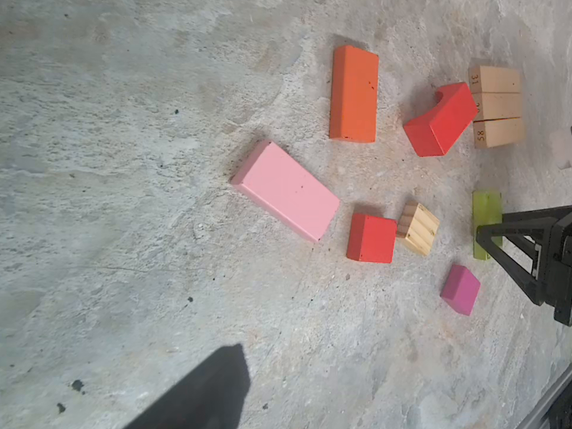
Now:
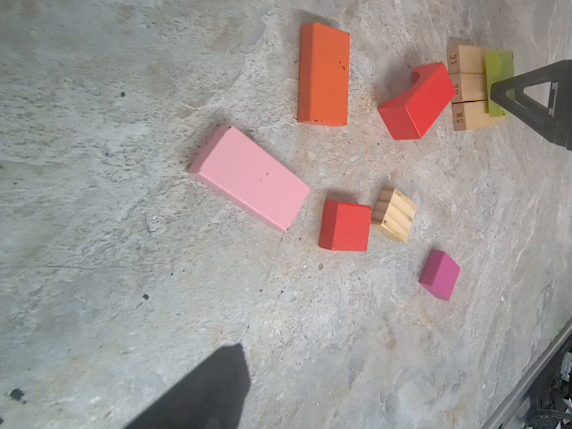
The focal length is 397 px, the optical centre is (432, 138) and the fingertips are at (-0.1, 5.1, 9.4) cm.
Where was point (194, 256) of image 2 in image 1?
[234, 263]
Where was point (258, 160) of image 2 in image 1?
[294, 173]
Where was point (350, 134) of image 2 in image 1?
[377, 150]
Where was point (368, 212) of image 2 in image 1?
[393, 226]
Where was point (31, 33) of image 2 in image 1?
[103, 57]
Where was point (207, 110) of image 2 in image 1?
[249, 126]
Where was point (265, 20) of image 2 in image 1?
[302, 43]
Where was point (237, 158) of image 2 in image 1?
[275, 171]
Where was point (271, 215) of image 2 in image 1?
[304, 225]
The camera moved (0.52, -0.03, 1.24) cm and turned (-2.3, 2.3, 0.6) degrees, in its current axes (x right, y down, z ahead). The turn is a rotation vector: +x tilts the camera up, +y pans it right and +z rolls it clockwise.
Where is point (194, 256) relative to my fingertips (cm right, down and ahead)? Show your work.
In image 1: (234, 263)
Lens distortion: small
Without the rotation = (234, 263) rotated by (2.3, -2.3, -0.6) degrees = (217, 250)
Parallax in x = 217 - 194 = 23 px
Pixels from centre = 217 - 432 = -215 px
Depth = (focal length × move right - pixels from centre × move ahead) / parallax = (397 × 0.52 - (-215) × 1.24) / 23 = (206.44 - (-266.6)) / 23 = 473.04 / 23 = 20.6 cm
Right of the camera ≈ -12.3 cm
Down from the camera ≈ 5.7 cm
From the fingertips = (right, down, depth) - fingertips = (-12.3, 5.7, 20.6) - (-0.1, 5.1, 9.4) = (-12.2, 0.6, 11.2) cm
Between the fingers? no
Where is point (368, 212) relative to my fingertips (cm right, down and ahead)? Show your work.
In image 1: (393, 226)
Lens distortion: small
Without the rotation = (393, 226) rotated by (2.3, -2.3, -0.6) degrees = (378, 210)
Parallax in x = 378 - 368 = 10 px
Pixels from centre = 378 - 432 = -54 px
Depth = (focal length × move right - pixels from centre × move ahead) / parallax = (397 × 0.52 - (-54) × 1.24) / 10 = (206.44 - (-66.96)) / 10 = 273.4 / 10 = 27.3 cm
Right of the camera ≈ -4.4 cm
Down from the camera ≈ 4.8 cm
From the fingertips = (right, down, depth) - fingertips = (-4.4, 4.8, 27.3) - (-0.1, 5.1, 9.4) = (-4.3, -0.3, 17.9) cm
Between the fingers? no
